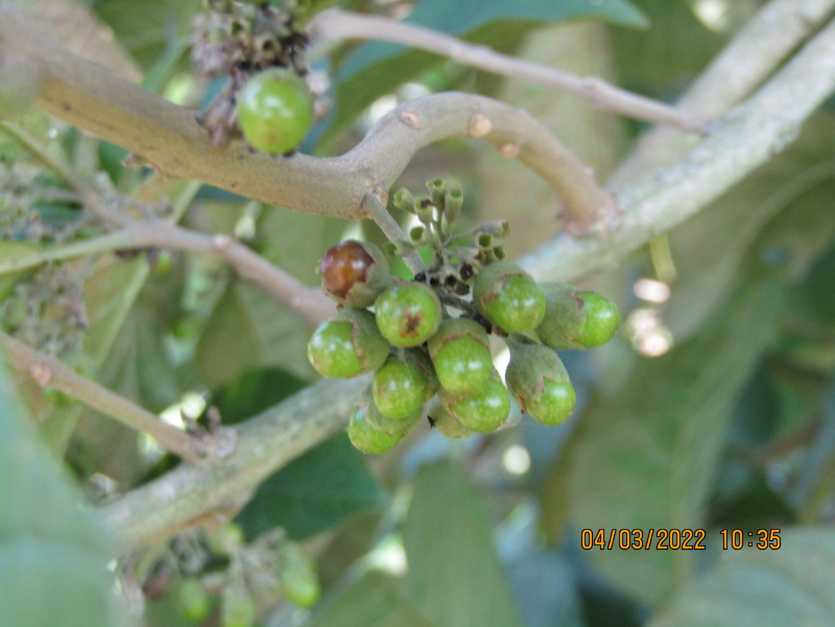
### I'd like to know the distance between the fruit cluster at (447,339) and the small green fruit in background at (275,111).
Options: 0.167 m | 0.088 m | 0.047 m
0.047 m

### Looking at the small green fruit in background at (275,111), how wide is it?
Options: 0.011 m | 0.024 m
0.011 m

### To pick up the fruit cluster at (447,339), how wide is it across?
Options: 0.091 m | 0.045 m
0.045 m

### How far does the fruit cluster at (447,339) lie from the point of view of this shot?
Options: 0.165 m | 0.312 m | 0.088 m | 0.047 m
0.165 m

